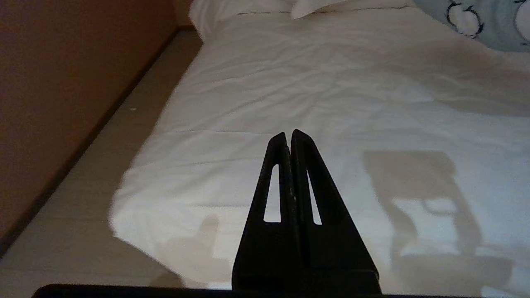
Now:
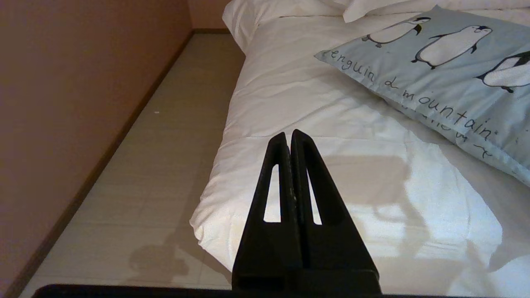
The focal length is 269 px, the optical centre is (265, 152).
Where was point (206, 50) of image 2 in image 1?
[188, 47]
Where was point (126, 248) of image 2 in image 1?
[87, 242]
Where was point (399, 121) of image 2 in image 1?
[318, 117]
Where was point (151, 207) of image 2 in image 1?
hidden
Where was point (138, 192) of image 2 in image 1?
[104, 188]
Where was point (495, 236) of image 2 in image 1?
[382, 229]
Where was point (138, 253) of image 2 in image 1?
[99, 247]
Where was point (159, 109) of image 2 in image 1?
[134, 106]
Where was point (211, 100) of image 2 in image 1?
hidden
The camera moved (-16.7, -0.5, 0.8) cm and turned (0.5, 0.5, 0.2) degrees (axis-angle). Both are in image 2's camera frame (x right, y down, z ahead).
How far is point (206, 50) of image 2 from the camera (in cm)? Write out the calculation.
Match in image 1: (188, 47)
Lens distortion: small
Corrected for the turn = (188, 47) rotated by (-0.5, -0.5, -0.2) degrees = (185, 50)
Shift in x = 185 - 206 = -21 px
Pixels from centre = 185 - 265 = -80 px
Depth = (focal length * move right - pixels from centre * move ahead) / shift = (269 * (-16.7) - (-80) * 0.8) / (-21) = (-4492.3 - (-64)) / (-21) = -4428.3 / (-21) = 210.9 cm
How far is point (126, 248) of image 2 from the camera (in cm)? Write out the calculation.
Match in image 1: (87, 242)
Lens distortion: small
Corrected for the turn = (87, 242) rotated by (-0.5, -0.5, -0.2) degrees = (83, 246)
Shift in x = 83 - 126 = -43 px
Pixels from centre = 83 - 265 = -182 px
Depth = (focal length * move right - pixels from centre * move ahead) / shift = (269 * (-16.7) - (-182) * 0.8) / (-43) = (-4492.3 - (-145.6)) / (-43) = -4346.7 / (-43) = 101.1 cm
